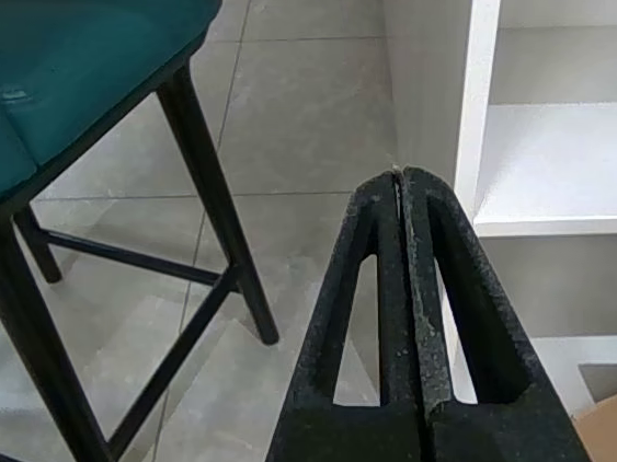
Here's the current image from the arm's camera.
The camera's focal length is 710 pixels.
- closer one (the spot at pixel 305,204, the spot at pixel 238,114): The spot at pixel 305,204
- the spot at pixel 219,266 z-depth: 1.20 meters
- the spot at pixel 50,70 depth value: 0.52 meters
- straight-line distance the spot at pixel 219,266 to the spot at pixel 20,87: 0.73 meters
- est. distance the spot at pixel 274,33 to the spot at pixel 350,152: 0.52 meters
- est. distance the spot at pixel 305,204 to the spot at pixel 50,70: 0.81 meters
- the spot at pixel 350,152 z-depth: 1.41 meters
